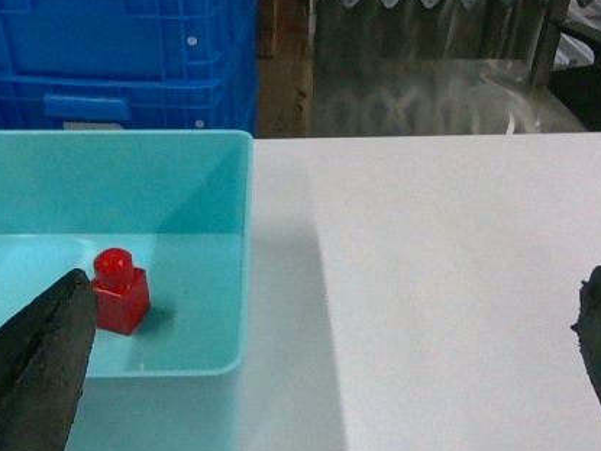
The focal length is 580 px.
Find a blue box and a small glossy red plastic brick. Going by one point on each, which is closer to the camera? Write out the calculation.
Blue box: at (123, 12), depth ≈ 64.6 cm
Small glossy red plastic brick: at (120, 283), depth ≈ 39.2 cm
Depths: 39.2 < 64.6
Answer: small glossy red plastic brick
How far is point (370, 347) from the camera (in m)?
0.41
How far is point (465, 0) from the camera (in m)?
1.56
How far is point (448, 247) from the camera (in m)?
0.51
